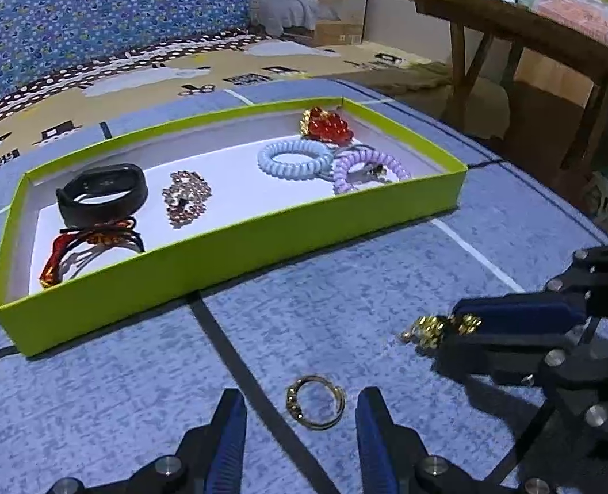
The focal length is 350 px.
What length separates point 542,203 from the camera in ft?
0.88

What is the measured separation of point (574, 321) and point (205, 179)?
23.1 centimetres

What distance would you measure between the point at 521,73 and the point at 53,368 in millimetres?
1461

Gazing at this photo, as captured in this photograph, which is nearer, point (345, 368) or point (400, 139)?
point (345, 368)

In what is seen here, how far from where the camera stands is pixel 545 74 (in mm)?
946

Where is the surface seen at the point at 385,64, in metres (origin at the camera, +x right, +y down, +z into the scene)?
(0.250, -0.580, 0.982)

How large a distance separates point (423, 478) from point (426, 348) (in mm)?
85

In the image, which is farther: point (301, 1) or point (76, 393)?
point (301, 1)

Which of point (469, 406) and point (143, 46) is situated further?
point (143, 46)

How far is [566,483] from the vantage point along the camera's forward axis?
0.297 feet

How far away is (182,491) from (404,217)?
187 mm

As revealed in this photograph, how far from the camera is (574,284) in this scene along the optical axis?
11.6cm

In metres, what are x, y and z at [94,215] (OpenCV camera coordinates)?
(-0.126, -0.024, 0.189)

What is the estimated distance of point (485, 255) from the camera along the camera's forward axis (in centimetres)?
20.1

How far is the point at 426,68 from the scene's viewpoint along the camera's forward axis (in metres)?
0.93

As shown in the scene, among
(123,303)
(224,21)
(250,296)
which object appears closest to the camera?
(123,303)

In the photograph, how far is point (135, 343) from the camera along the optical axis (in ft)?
0.45

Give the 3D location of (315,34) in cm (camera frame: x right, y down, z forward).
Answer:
(4.4, -80.4, 115.4)

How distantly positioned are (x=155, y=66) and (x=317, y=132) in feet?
3.11

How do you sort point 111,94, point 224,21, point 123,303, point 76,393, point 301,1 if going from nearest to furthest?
1. point 76,393
2. point 123,303
3. point 111,94
4. point 301,1
5. point 224,21

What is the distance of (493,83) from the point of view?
39.65 inches

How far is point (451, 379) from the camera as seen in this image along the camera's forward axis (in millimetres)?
133

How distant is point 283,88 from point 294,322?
0.36 metres
